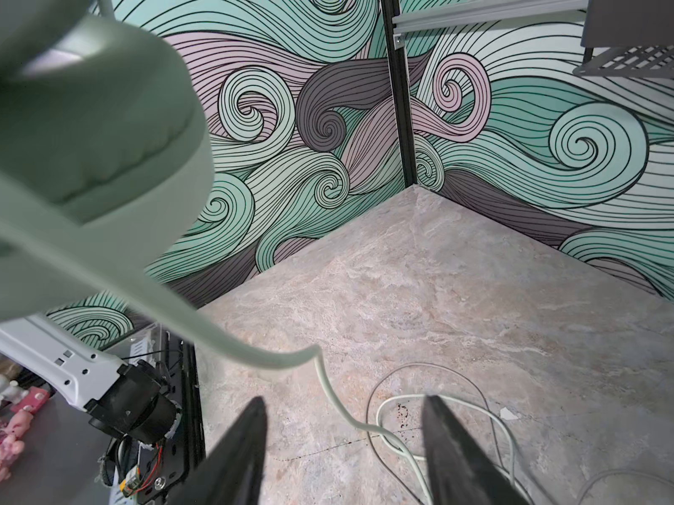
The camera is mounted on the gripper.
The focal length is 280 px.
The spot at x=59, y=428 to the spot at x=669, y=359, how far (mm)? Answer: approximately 1019 millimetres
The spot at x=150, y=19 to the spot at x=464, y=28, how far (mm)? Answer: approximately 577 millimetres
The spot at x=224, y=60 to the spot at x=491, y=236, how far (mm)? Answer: approximately 661 millimetres
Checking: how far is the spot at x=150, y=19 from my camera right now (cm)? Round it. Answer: approximately 50 centimetres
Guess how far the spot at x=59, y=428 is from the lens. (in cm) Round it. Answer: approximately 57 centimetres
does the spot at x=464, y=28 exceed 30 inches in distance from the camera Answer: no
